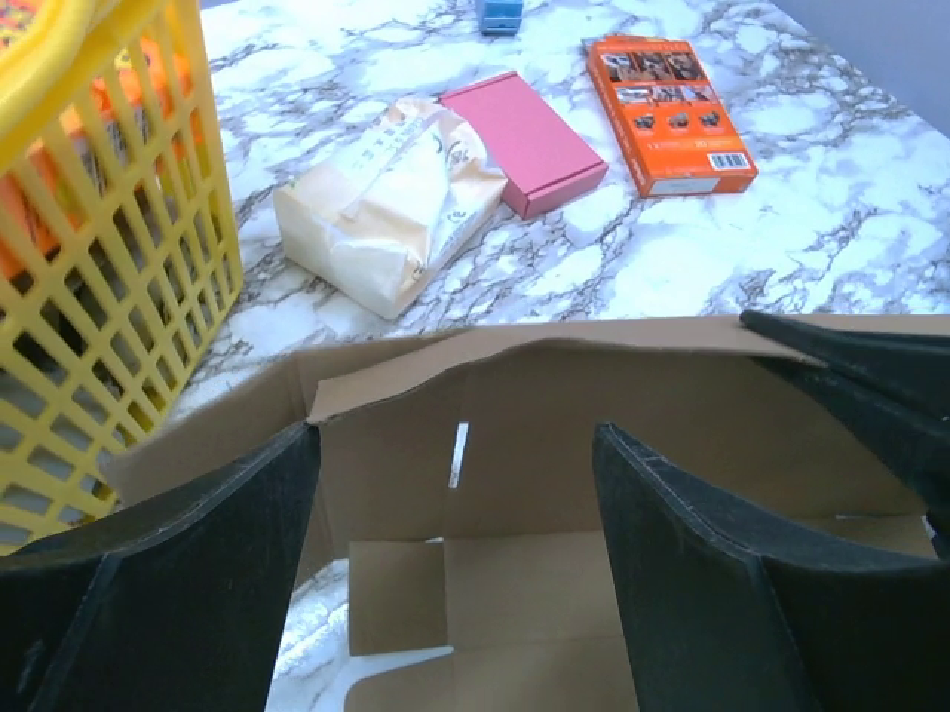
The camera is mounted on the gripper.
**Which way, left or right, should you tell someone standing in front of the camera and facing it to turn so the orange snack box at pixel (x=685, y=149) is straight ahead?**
left

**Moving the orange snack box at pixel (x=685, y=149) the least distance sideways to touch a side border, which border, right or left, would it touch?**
right

